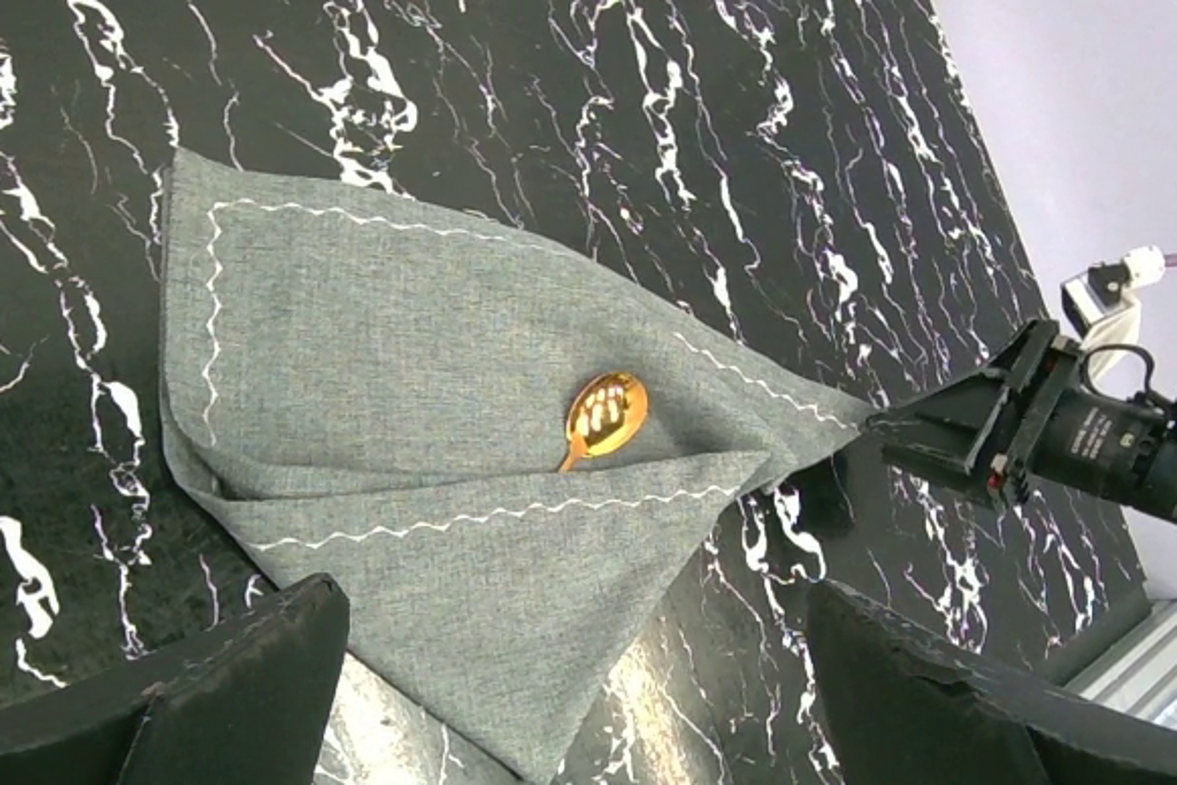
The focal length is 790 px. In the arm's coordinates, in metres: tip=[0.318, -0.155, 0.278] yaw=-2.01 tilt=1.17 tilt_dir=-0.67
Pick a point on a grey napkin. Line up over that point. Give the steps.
Grey napkin: at (379, 355)
Spot straight below the gripper: (320, 650)
Error right in the picture ≈ 0.015 m
Error up in the picture ≈ 0.153 m
Picture right, in the arm's axes = (cos(yaw), sin(yaw)) = (cos(-2.01), sin(-2.01)) = (-0.425, -0.905)
Picture up, in the arm's axes = (-sin(yaw), cos(yaw)) = (0.905, -0.425)
Move = error right × picture right + error up × picture up = 0.015 × (-0.425, -0.905) + 0.153 × (0.905, -0.425) = (0.132, -0.079) m
New position = tip + move = (0.318, -0.155) + (0.132, -0.079) = (0.450, -0.234) m
Distance to move = √(0.132² + (-0.079)²) = 0.154 m
Lined up before the move (within 0.02 m)? 0.154 ≥ 0.02, so no
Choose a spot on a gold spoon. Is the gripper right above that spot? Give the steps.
Gold spoon: at (609, 413)
Spot straight below the gripper: (320, 650)
Error right in the picture ≈ 0.144 m
Error up in the picture ≈ 0.137 m
Picture right, in the arm's axes = (cos(yaw), sin(yaw)) = (cos(-2.01), sin(-2.01)) = (-0.425, -0.905)
Picture up, in the arm's axes = (-sin(yaw), cos(yaw)) = (0.905, -0.425)
Move = error right × picture right + error up × picture up = 0.144 × (-0.425, -0.905) + 0.137 × (0.905, -0.425) = (0.063, -0.189) m
New position = tip + move = (0.318, -0.155) + (0.063, -0.189) = (0.381, -0.344) m
Distance to move = √(0.063² + (-0.189)²) = 0.199 m
Lined up (within 0.02 m)? 0.199 ≥ 0.02, so no
